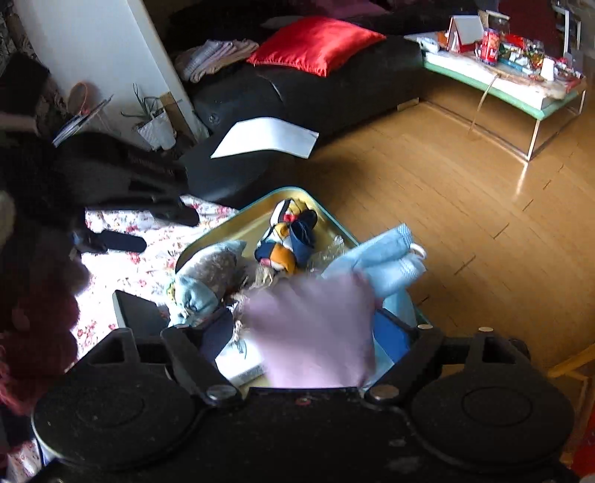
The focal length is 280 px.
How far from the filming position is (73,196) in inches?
3.72

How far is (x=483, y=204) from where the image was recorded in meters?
0.721

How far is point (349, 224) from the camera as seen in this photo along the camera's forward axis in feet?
2.616

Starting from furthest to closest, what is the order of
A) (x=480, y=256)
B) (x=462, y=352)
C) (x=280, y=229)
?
(x=480, y=256)
(x=280, y=229)
(x=462, y=352)

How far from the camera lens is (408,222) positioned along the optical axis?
753 mm

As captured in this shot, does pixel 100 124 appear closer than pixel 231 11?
Yes

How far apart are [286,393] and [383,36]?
1.193 m

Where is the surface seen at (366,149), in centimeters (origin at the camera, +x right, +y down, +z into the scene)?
(23.4, -36.5, 99.3)

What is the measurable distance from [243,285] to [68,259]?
0.177 m

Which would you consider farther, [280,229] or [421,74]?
[421,74]

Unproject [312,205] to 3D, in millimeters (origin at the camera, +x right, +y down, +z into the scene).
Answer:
(10, -49, 339)

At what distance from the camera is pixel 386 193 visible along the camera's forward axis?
0.836 m

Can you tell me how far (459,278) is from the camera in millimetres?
615

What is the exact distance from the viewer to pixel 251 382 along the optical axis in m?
0.241

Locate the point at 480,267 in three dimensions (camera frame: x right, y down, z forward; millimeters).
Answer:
(454, 57, 614)

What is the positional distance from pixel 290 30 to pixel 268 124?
0.541m

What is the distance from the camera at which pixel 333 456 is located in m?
0.039

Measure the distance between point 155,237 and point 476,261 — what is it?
2.366 feet

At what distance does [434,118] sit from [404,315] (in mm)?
1145

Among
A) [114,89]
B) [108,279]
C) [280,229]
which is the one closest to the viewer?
[280,229]

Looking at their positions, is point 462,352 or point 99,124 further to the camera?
point 99,124

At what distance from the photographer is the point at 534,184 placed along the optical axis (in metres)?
0.712

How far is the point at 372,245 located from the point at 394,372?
0.164 meters
